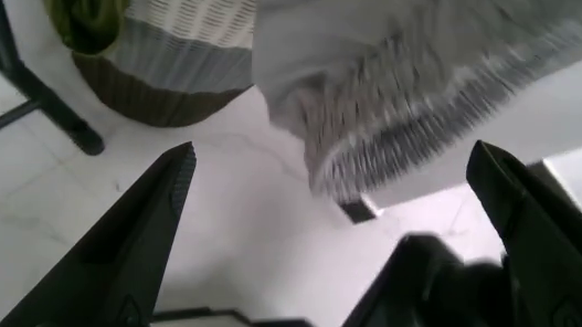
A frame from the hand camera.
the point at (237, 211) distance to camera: 81.2 centimetres
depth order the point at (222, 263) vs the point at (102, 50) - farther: the point at (222, 263)
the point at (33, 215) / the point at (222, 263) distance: 35.2 centimetres
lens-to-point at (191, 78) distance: 59.4 centimetres
